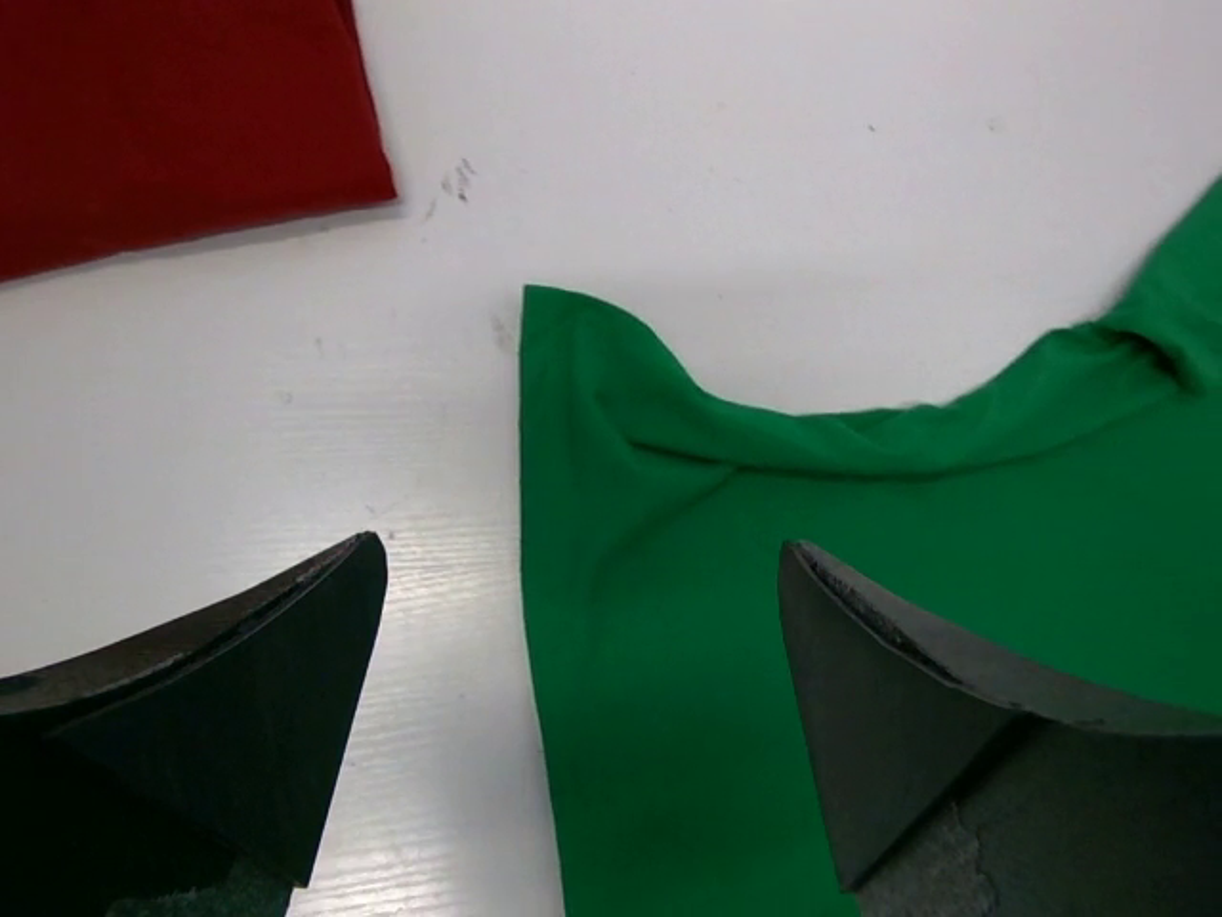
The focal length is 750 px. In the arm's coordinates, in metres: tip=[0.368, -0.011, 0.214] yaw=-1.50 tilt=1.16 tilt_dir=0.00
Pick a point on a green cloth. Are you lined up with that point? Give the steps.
Green cloth: pixel (1041, 511)
Spot straight below the gripper: (531, 621)
Error right in the picture ≈ 0.267 m
Error up in the picture ≈ 0.061 m
Picture right, in the arm's axes = (cos(yaw), sin(yaw)) = (cos(-1.50), sin(-1.50)) = (0.071, -0.997)
Picture up, in the arm's axes = (-sin(yaw), cos(yaw)) = (0.997, 0.071)
Move = error right × picture right + error up × picture up = 0.267 × (0.071, -0.997) + 0.061 × (0.997, 0.071) = (0.080, -0.262) m
Goal = tip + move = (0.368, -0.011) + (0.080, -0.262) = (0.448, -0.273) m
Length of the move = √(0.080² + (-0.262)²) = 0.274 m
Lined up (within 0.02 m)? 0.274 ≥ 0.02, so no
